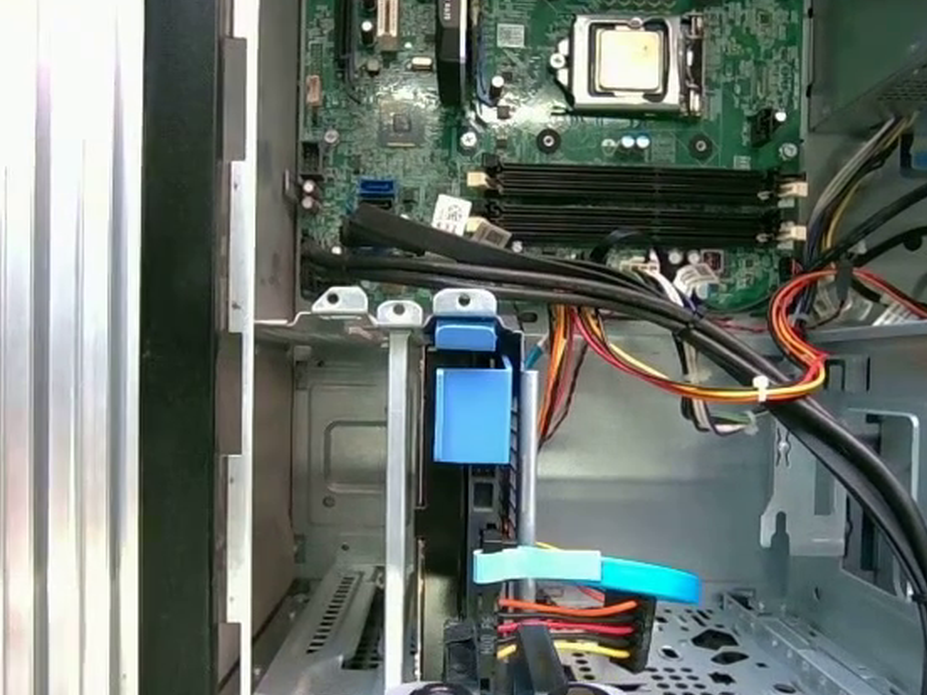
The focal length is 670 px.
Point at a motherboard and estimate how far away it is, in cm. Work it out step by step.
Location: (551, 116)
Opposite edges: (301, 139), (802, 144)
Size in the image = sqrt((802 - 301)^2 + (144 - 139)^2) = 501 px
Actual size: about 24.5 cm
Distance = focal length * actual size / size in the image = 670 * 24.5 / 501 = 32.8 cm
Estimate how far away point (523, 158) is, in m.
0.320
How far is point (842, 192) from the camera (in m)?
0.315
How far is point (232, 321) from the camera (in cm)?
17.1
